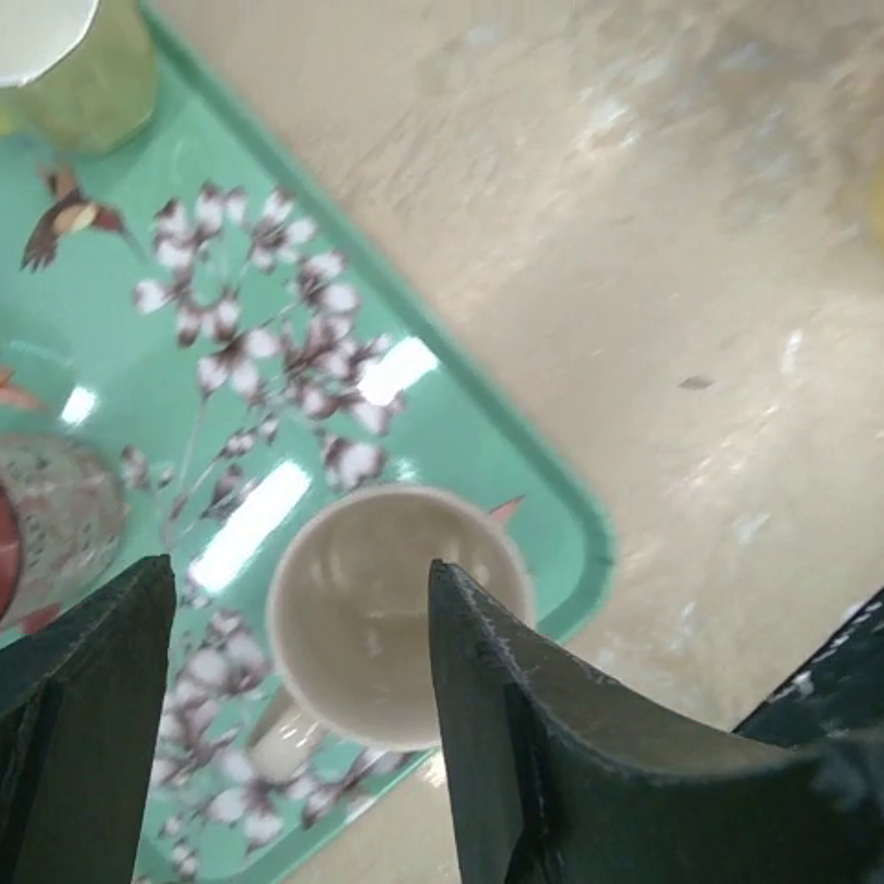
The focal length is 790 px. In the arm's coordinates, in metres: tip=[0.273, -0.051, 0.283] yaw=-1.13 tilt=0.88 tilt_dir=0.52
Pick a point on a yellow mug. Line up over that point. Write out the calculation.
Yellow mug: pixel (50, 59)
Going straight down, the gripper lands at: (352, 528)
Error right in the image ≈ -0.118 m
Error up in the image ≈ 0.178 m
Image right, in the arm's axes = (cos(yaw), sin(yaw)) = (cos(-1.13), sin(-1.13)) = (0.427, -0.904)
Image up, in the arm's axes = (-sin(yaw), cos(yaw)) = (0.904, 0.427)
Move = error right × image right + error up × image up = -0.118 × (0.427, -0.904) + 0.178 × (0.904, 0.427) = (0.111, 0.183) m
Target = tip + move = (0.273, -0.051) + (0.111, 0.183) = (0.384, 0.132) m
Distance to move = √(0.111² + 0.183²) = 0.214 m
Lined up to begin with (within 0.02 m)? 0.214 ≥ 0.02, so no
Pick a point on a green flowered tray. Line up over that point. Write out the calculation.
Green flowered tray: pixel (218, 336)
Going straight down, the gripper lands at: (352, 528)
Error right in the image ≈ -0.080 m
Error up in the image ≈ 0.091 m
Image right, in the arm's axes = (cos(yaw), sin(yaw)) = (cos(-1.13), sin(-1.13)) = (0.427, -0.904)
Image up, in the arm's axes = (-sin(yaw), cos(yaw)) = (0.904, 0.427)
Move = error right × image right + error up × image up = -0.080 × (0.427, -0.904) + 0.091 × (0.904, 0.427) = (0.048, 0.111) m
Target = tip + move = (0.273, -0.051) + (0.048, 0.111) = (0.321, 0.060) m
Distance to move = √(0.048² + 0.111²) = 0.121 m
Lined up to begin with (within 0.02 m)? 0.121 ≥ 0.02, so no
